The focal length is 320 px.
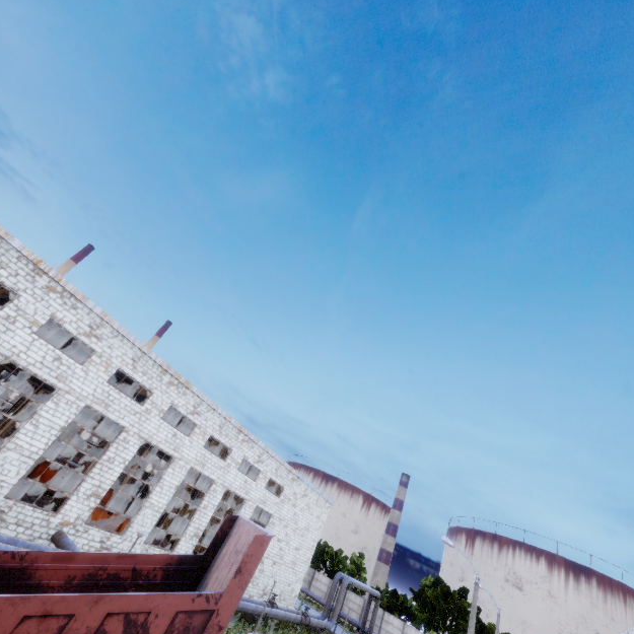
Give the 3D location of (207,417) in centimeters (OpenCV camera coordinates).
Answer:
(-842, 782, 2494)

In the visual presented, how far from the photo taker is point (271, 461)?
1212 inches

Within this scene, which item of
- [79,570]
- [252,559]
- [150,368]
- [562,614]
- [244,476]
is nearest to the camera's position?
[252,559]

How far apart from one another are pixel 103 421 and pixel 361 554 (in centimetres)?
4412

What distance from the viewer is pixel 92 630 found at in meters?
5.26

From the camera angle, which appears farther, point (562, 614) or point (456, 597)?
point (562, 614)

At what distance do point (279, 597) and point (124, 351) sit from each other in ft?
97.6

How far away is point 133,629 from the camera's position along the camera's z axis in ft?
18.0

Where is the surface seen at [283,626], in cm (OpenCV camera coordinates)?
(-277, 2579, 2667)

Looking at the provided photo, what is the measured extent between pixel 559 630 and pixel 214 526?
94.7 m

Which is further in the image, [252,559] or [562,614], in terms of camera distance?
[562,614]

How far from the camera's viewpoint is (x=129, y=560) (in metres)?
7.99

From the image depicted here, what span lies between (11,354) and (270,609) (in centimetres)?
2520

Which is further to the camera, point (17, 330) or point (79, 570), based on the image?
point (17, 330)

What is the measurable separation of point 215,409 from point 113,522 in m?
9.78

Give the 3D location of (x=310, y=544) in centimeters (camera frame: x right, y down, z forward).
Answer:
(-67, 2571, 3624)

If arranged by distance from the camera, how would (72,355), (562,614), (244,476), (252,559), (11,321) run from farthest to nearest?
(562,614) → (72,355) → (244,476) → (11,321) → (252,559)

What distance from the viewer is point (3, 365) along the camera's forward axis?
93.0 ft

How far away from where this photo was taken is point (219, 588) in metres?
7.19

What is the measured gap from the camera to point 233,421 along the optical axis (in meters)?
26.7

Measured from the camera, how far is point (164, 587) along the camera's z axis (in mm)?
8074

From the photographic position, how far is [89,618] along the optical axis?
208 inches

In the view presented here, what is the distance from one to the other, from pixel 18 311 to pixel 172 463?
522 inches
